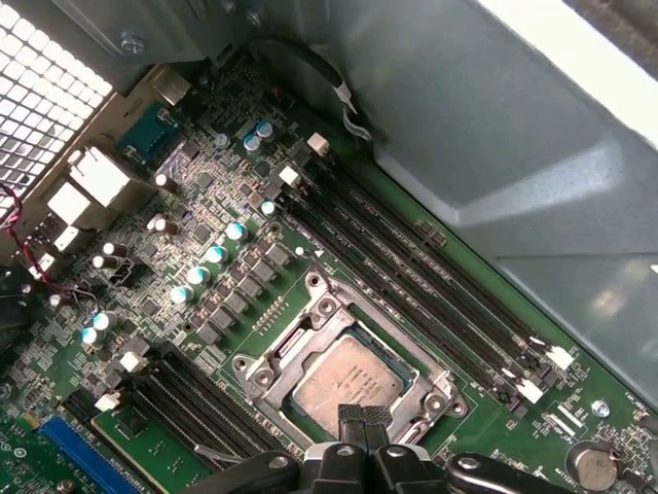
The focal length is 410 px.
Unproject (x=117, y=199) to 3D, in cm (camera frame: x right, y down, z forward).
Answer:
(-9.4, -2.4, 18.0)

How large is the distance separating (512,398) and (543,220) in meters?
0.099

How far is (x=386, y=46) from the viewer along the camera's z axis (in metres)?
0.114

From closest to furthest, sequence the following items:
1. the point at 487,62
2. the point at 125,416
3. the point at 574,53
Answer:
the point at 574,53
the point at 487,62
the point at 125,416

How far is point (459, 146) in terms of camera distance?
13.2 centimetres

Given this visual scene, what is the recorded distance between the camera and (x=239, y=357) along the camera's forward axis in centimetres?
20.2

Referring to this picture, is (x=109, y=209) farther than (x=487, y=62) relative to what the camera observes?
Yes

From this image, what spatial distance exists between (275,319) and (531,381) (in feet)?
0.402

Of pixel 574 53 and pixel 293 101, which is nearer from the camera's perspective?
pixel 574 53

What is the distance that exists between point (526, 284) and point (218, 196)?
15.5 centimetres

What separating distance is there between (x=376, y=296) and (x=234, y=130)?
4.33 inches

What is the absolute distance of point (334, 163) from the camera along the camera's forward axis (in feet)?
0.654

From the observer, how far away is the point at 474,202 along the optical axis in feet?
0.534

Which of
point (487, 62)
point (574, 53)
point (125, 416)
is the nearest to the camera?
point (574, 53)

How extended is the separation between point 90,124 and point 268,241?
0.303 ft

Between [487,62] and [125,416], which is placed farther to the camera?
[125,416]

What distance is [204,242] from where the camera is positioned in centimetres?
20.5

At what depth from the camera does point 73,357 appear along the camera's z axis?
0.206m

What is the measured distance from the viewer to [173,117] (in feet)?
0.668

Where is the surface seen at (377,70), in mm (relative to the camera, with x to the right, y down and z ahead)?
(16, -58, 130)

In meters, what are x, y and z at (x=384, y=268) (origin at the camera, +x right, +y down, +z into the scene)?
(0.027, 0.008, 0.198)

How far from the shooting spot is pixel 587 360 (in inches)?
7.83

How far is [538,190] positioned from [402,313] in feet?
0.323
